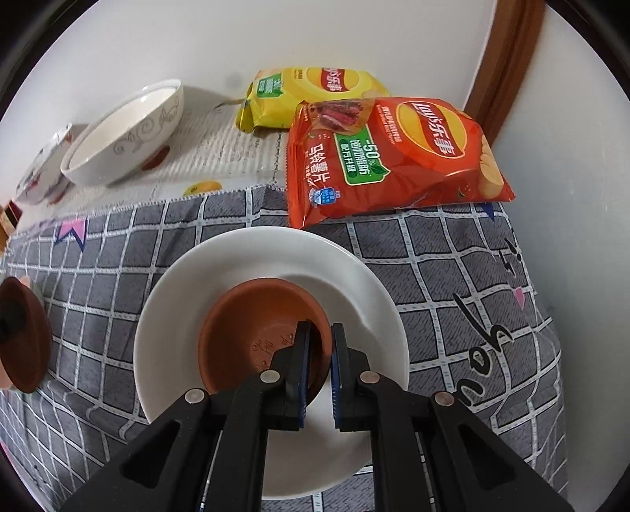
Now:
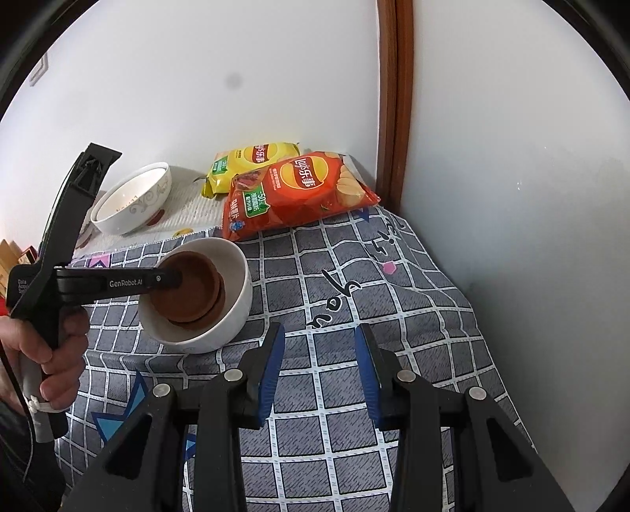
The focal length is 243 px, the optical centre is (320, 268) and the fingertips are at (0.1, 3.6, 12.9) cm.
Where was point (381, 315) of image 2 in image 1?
[526, 378]
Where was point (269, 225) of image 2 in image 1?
[381, 204]
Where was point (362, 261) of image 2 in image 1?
[506, 291]
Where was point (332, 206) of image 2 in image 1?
[470, 192]
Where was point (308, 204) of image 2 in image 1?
[444, 183]
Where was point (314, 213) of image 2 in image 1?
[447, 197]
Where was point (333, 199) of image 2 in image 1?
[473, 182]
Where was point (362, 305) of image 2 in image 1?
[514, 368]
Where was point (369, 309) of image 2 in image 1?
[519, 373]
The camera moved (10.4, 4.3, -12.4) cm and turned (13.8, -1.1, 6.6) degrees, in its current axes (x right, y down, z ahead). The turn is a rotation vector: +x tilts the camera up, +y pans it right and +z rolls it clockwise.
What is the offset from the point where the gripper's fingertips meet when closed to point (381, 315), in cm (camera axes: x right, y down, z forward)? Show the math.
Match in image 1: (526, 378)
Lens distortion: too large to triangulate
Depth by eye ≈ 21.4 cm
Right of the camera ≈ 5.6 cm
Down from the camera ≈ 4.3 cm
Offset = (right, down, depth) - fingertips = (5.6, 4.3, 21.4) - (0.1, 3.6, 12.9) = (5.5, 0.7, 8.5) cm
Between the fingers? no
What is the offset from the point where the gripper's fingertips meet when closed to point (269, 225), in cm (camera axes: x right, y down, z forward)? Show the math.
Match in image 1: (381, 204)
Lens distortion: small
With the camera's turn undone = (381, 204) rotated by (-13.8, 1.1, -6.6) degrees = (379, 257)
Shift in x = 379 - 269 = 110 px
Pixels from centre = 379 - 320 = 59 px
Depth = (focal length × move right - pixels from centre × move ahead) / shift = (243 × 10.4 - 59 × (-12.4)) / 110 = (2527.2 - (-731.6)) / 110 = 3258.8 / 110 = 29.6 cm
Right of the camera ≈ -6.4 cm
Down from the camera ≈ -5.3 cm
Offset = (right, down, depth) - fingertips = (-6.4, -5.3, 29.6) - (0.1, 3.6, 12.9) = (-6.5, -8.9, 16.7) cm
Between the fingers? no
